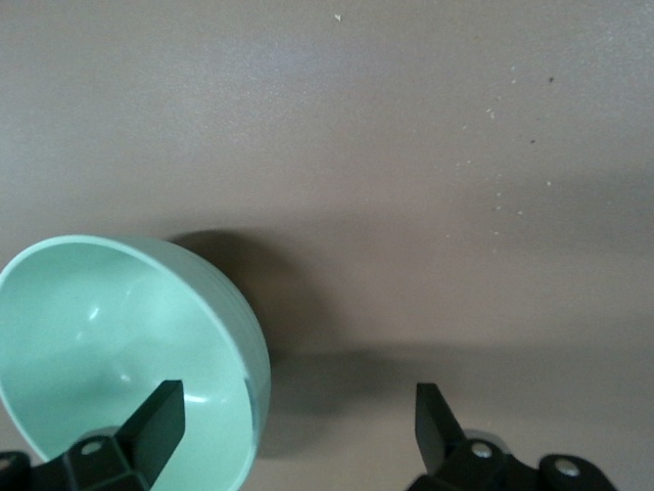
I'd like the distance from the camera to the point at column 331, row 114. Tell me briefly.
Maybe 16.8 centimeters.
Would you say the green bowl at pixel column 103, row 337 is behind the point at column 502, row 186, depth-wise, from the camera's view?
yes
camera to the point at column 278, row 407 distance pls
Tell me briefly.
Maybe 21.7 centimeters.
